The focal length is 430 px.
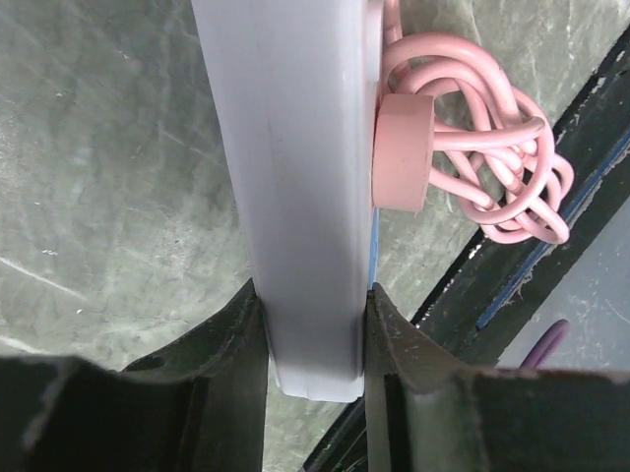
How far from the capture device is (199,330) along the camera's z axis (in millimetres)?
98

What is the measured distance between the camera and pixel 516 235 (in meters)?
0.209

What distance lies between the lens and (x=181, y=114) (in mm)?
154

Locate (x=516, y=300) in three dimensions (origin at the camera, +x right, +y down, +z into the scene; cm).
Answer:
(15.3, 4.9, 31.1)

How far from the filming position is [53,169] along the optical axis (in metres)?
0.146

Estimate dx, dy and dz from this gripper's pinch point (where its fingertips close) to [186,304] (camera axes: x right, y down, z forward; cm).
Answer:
(-6.1, 1.3, 4.7)

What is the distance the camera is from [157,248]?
0.177 m

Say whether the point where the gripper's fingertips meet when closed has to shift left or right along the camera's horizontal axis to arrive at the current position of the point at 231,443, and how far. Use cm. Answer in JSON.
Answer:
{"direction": "left", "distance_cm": 2.0}

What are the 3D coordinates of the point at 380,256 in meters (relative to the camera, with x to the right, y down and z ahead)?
(0.037, 0.011, 0.233)

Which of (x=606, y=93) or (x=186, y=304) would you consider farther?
(x=606, y=93)

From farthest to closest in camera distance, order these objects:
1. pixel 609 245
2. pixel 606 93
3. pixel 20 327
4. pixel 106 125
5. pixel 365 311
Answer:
pixel 609 245 > pixel 606 93 > pixel 20 327 > pixel 106 125 > pixel 365 311

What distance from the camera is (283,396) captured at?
0.262 meters

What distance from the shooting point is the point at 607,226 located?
317 millimetres

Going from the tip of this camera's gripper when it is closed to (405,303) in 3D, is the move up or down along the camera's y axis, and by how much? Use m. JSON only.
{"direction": "down", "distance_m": 0.024}

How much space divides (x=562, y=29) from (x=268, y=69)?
0.650 ft

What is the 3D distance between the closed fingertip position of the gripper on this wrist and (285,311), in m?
0.033

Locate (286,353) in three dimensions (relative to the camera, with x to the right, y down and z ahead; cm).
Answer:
(-0.8, 3.6, 13.1)

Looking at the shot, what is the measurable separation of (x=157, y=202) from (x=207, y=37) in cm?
10.3

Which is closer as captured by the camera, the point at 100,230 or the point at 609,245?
the point at 100,230

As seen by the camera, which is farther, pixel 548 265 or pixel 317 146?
pixel 548 265

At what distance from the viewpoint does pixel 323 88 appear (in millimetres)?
78

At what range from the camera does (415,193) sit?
0.423 ft

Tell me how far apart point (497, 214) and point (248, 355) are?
5.06 inches

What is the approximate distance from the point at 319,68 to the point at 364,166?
0.026 m

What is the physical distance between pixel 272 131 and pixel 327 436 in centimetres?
28.1

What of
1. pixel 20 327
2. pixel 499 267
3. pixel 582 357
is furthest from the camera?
pixel 582 357

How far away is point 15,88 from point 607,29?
0.269m
